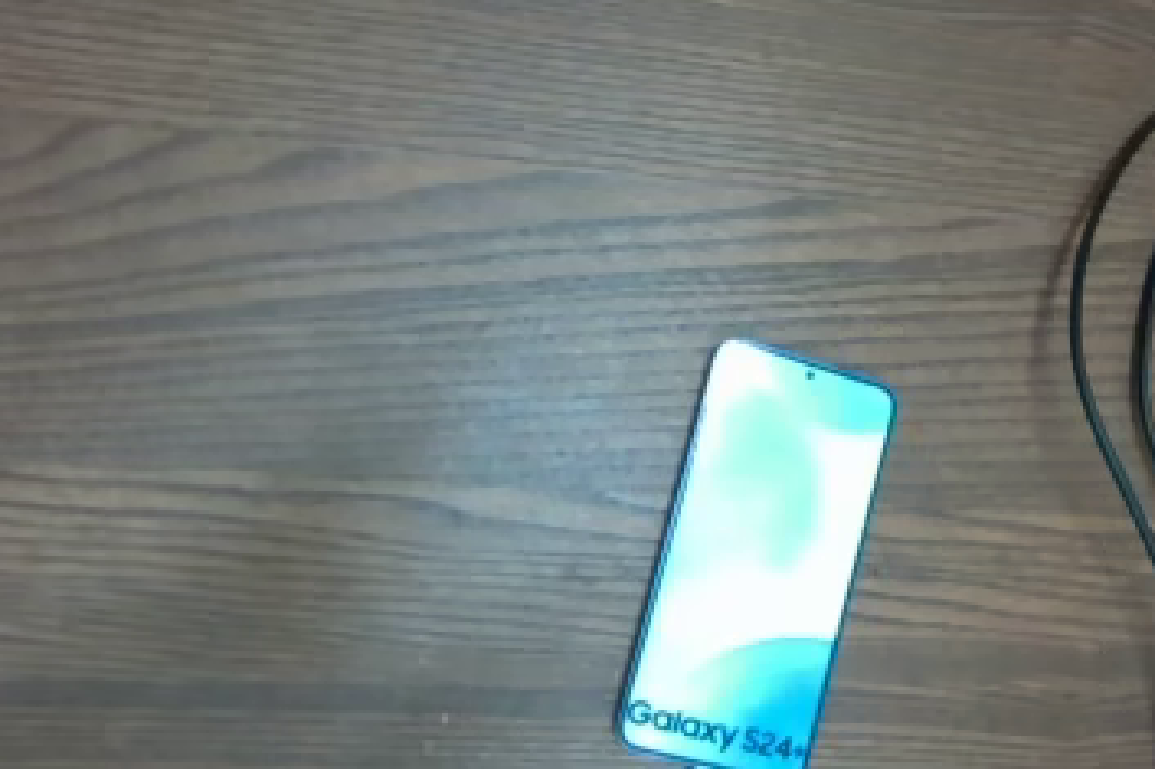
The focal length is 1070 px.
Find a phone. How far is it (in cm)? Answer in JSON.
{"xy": [728, 685], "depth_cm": 39.8}
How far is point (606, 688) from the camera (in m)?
0.397
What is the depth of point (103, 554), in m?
0.363
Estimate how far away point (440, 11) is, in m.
0.392
